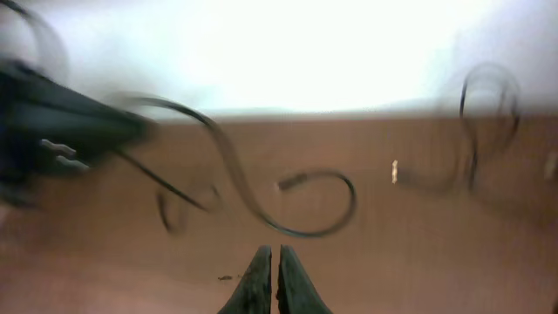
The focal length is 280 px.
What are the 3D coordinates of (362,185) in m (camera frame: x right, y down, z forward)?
(0.176, 0.060, 0.582)

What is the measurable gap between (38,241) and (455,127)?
108.2 centimetres

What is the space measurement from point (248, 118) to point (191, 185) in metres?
0.230

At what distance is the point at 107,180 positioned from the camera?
810 millimetres

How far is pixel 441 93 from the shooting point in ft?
1.898

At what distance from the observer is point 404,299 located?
0.462 metres

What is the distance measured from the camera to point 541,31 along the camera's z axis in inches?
17.04

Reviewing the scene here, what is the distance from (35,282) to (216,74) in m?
0.687

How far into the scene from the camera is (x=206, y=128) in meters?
0.798

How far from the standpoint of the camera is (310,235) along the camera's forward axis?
0.561 metres

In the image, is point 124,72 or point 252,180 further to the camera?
point 124,72

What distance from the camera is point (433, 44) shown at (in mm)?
484

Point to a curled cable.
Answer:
(354, 202)

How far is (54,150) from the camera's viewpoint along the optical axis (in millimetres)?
205

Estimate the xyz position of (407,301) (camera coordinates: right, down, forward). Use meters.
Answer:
(0.215, 0.237, 0.459)

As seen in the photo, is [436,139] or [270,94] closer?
[436,139]

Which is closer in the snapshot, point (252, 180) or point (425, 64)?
point (425, 64)

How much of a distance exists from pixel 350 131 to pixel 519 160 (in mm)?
317
